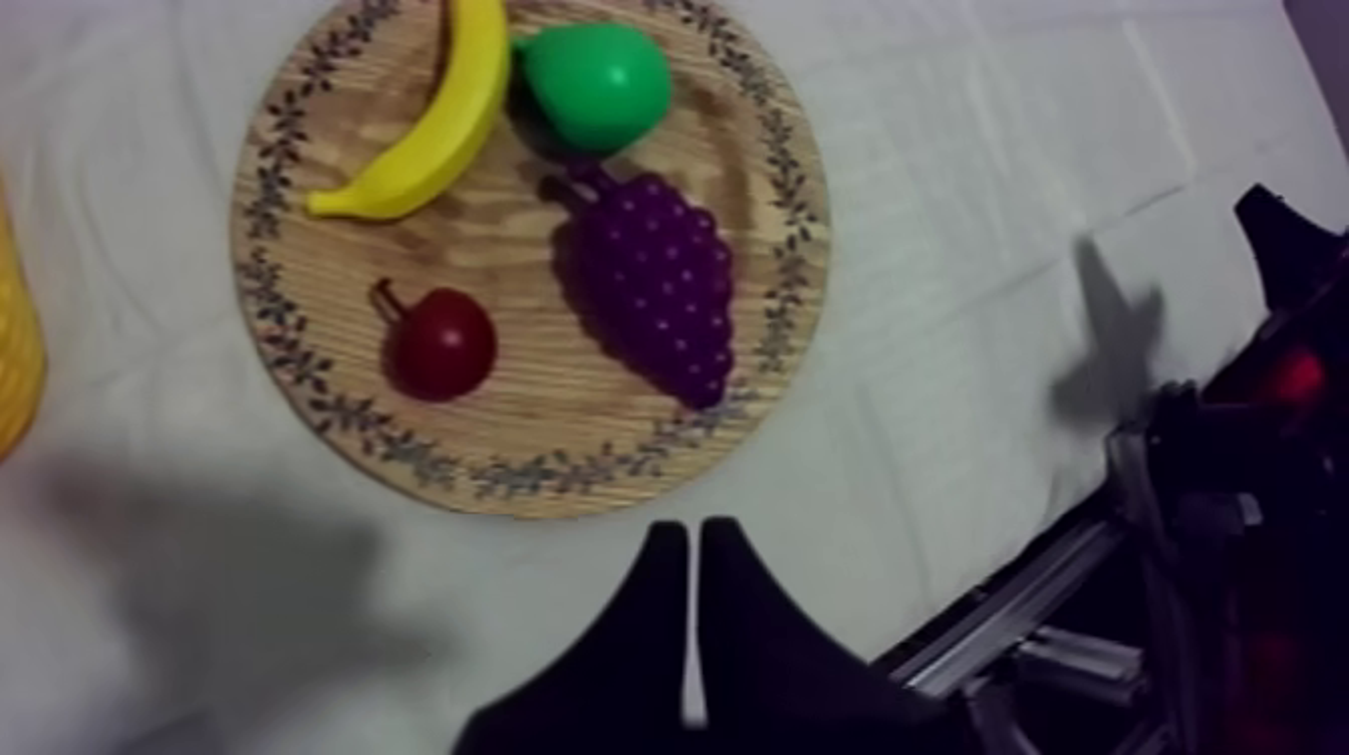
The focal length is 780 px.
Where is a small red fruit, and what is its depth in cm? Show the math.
Position in the image: (442, 334)
Edges: (429, 291), (449, 400)
Size in the image = √((449 - 429)² + (400 - 291)²) = 111 px
Real size ≈ 5.0 cm
Depth = focal length × real size / size in the image = 780 × 5.0 / 111 = 35.1 cm
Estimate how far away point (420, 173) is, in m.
0.348
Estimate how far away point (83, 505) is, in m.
0.306
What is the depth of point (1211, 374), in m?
0.578
